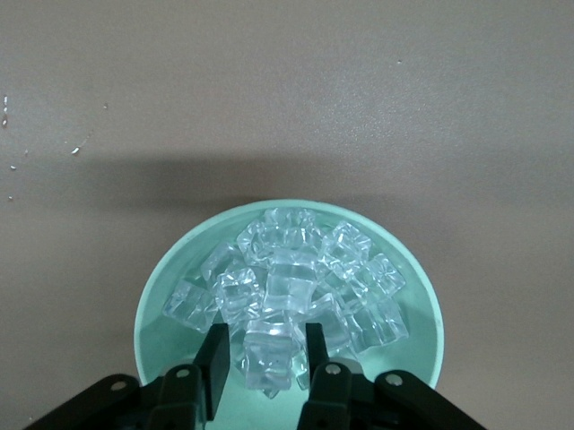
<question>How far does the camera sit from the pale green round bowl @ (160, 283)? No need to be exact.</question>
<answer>approx. 6 inches</answer>
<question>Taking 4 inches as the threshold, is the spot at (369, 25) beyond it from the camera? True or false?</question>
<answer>true</answer>
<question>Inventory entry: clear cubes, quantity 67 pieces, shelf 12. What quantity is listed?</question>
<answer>The listed quantity is 67 pieces.</answer>
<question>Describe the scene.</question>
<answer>A pale green round bowl holding a pile of clear, ice-like cubes sits on a plain grey-brown surface. Two black gripper fingers reach in from the bottom edge, over the near part of the bowl. A few small clear droplets or bits are scattered on the surface at the upper left.</answer>
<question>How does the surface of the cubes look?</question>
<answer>Clear, glossy and uneven</answer>
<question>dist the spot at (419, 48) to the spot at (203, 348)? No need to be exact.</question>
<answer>approx. 7 inches</answer>
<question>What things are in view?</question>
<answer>Bowl, clear cubes, black gripper fingers, small droplets, plain surface</answer>
